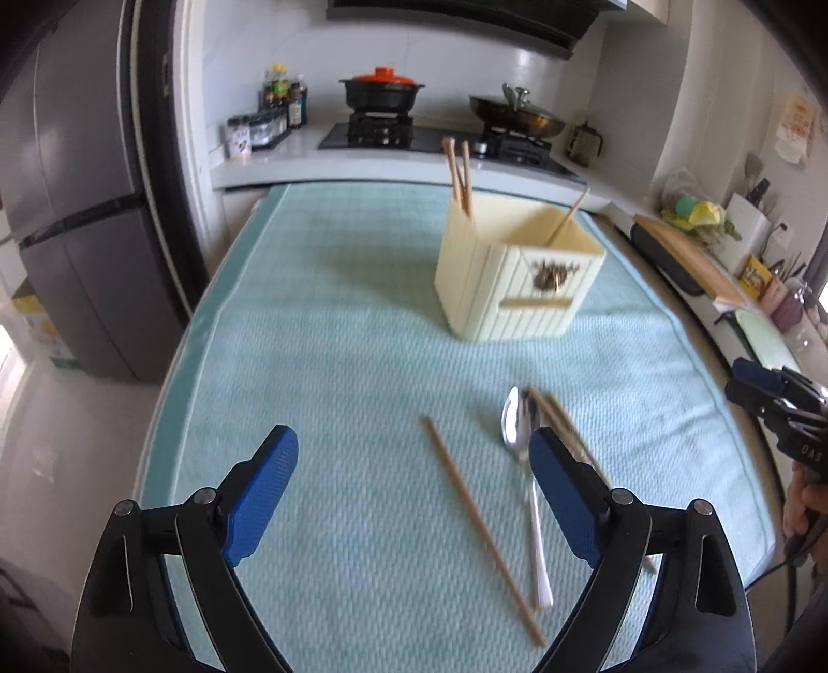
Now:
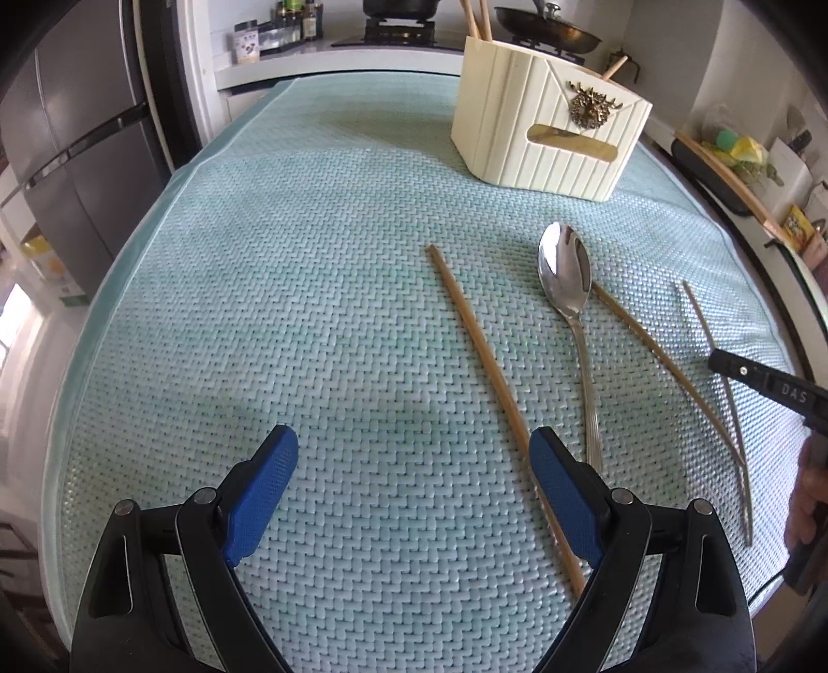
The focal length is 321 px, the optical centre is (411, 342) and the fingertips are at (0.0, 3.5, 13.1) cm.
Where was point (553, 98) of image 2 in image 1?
[521, 275]
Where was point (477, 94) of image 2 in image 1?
[458, 265]
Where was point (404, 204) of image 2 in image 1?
[403, 373]
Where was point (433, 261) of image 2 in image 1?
[429, 429]
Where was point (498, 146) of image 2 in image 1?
[475, 313]
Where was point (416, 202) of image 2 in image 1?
[412, 371]
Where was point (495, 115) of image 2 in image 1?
[473, 293]
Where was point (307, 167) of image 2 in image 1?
[320, 329]
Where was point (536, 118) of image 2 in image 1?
[507, 292]
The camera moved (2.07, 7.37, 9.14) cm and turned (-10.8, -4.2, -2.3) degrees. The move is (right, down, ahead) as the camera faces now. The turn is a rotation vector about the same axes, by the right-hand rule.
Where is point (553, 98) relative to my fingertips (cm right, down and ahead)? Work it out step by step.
Match in image 1: (521, 275)
Lens distortion: too large to triangulate
Estimated depth: about 17.0 cm
Right of the camera: about 10.6 cm
Down from the camera: about -18.4 cm
From the fingertips = (right, down, depth) - fingertips = (10.6, -18.4, 17.0) - (0.0, 3.5, 13.1) = (10.6, -21.9, 3.9) cm
Would closing now pinch that exact spot? no
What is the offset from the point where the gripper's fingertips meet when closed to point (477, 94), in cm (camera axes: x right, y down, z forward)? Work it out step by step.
Match in image 1: (458, 265)
Lens distortion: too large to triangulate
Estimated depth: about 20.6 cm
Right of the camera: about 5.5 cm
Down from the camera: about -21.0 cm
From the fingertips = (right, down, depth) - fingertips = (5.5, -21.0, 20.6) - (0.0, 3.5, 13.1) = (5.5, -24.5, 7.5) cm
Would closing now pinch that exact spot? no
